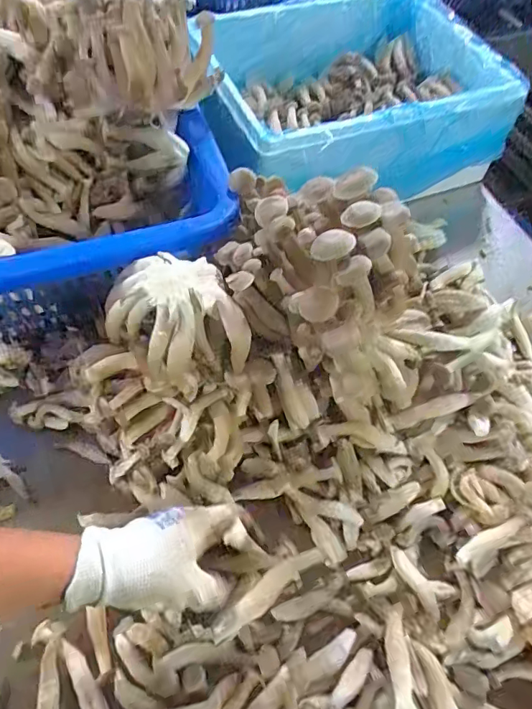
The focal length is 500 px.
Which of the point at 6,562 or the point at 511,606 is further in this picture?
the point at 511,606

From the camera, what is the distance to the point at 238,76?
82.4cm

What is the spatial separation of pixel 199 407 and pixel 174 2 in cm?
44.0

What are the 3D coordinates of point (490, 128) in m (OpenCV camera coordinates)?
(0.305, -0.307, 0.703)

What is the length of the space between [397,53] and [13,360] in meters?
0.77

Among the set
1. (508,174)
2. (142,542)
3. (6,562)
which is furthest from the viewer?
(508,174)

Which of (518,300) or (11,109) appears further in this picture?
(518,300)

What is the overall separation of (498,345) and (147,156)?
18.35 inches

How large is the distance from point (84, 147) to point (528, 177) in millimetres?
1247

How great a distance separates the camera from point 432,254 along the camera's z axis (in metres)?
0.71

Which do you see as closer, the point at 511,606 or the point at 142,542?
the point at 142,542

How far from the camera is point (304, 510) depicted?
482 mm

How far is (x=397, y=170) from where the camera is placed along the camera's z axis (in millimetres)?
678

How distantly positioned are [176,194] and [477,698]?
0.58 m

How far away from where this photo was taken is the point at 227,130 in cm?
59.7

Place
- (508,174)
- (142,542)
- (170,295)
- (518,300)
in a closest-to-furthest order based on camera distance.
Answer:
(142,542) → (170,295) → (518,300) → (508,174)

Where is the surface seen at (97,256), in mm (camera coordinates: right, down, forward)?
(-155, -90, 458)

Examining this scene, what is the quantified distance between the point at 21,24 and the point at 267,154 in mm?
282

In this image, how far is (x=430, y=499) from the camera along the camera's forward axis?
1.607 feet

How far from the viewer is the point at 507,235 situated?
0.76 metres

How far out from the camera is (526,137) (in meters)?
1.30

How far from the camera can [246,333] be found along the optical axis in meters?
0.44

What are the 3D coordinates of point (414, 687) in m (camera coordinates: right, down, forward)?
(0.122, 0.274, 0.410)
